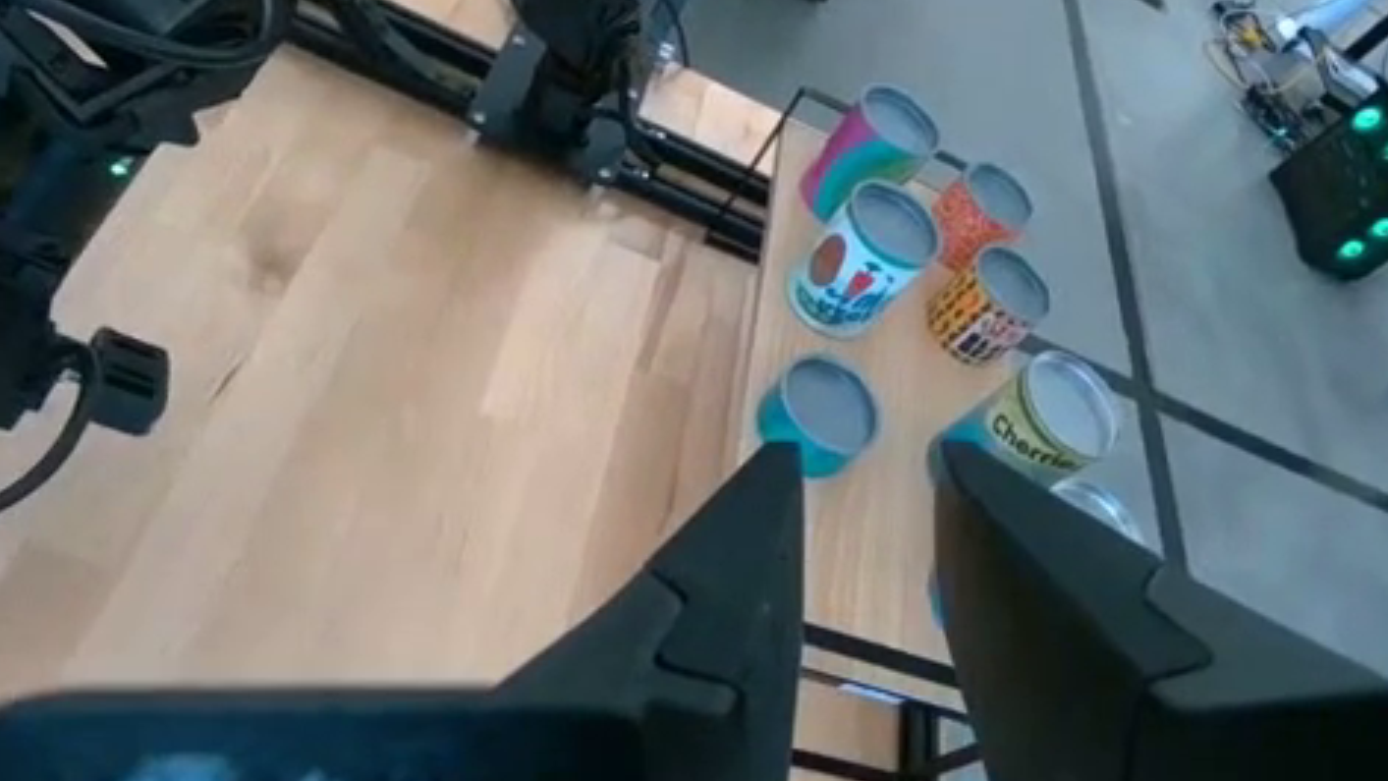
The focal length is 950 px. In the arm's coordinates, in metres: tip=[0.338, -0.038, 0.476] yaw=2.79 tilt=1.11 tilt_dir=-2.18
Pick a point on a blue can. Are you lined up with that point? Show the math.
Blue can: pixel (814, 405)
Going straight down, the gripper lands: below the image
Error right in the image: about 0.170 m
Error up in the image: about 0.248 m
Image right, in the arm's axes = (cos(yaw), sin(yaw)) = (cos(2.79), sin(2.79)) = (-0.939, 0.344)
Image up, in the arm's axes = (-sin(yaw), cos(yaw)) = (-0.344, -0.939)
Move = error right * image right + error up * image up = 0.170 * (-0.939, 0.344) + 0.248 * (-0.344, -0.939) = (-0.245, -0.174) m
New position = tip + move = (0.338, -0.038) + (-0.245, -0.174) = (0.093, -0.212) m
Length of the move = sqrt((-0.245)^2 + (-0.174)^2) = 0.301 m
Lined up (within 0.02 m)? 0.301 >= 0.02, so no
